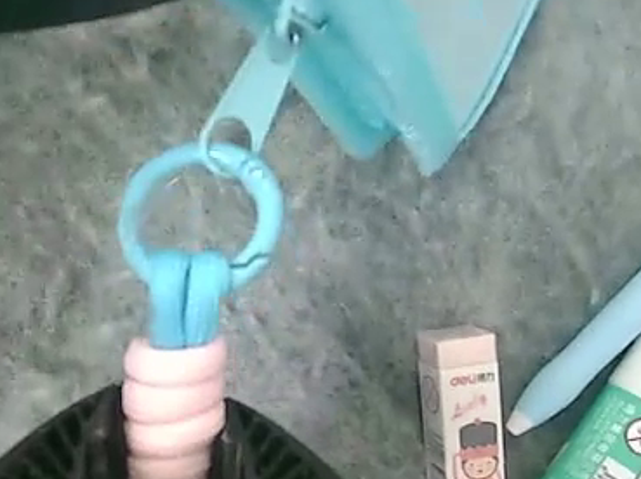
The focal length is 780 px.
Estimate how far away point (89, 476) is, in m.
0.117
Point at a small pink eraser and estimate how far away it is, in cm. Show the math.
Position in the image: (457, 358)
Endpoints: (425, 446), (503, 441)
Size in the image = sqrt((503 - 425)^2 + (446 - 441)^2) = 78 px
Physical size: about 2.0 cm
Depth = focal length * physical size / size in the image = 780 * 2.0 / 78 = 20.0 cm
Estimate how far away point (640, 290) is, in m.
0.216
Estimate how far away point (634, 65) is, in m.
0.219
